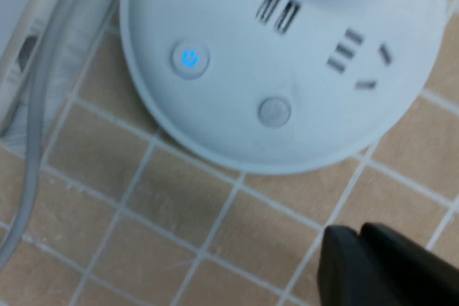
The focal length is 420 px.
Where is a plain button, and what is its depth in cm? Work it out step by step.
Location: (275, 111)
Edge pixels: (259, 109), (289, 116)
Span in pixels = √((289 − 259)² + (116 − 109)²) = 31 px
True span ≈ 1.3 cm
Distance from the camera = focal length × true span ÷ span in pixels = 420 × 1.3 ÷ 31 = 17.6 cm
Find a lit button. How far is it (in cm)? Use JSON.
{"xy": [190, 59], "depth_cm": 17.5}
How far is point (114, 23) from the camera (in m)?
0.209
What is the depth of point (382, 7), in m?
0.168
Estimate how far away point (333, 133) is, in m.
0.177
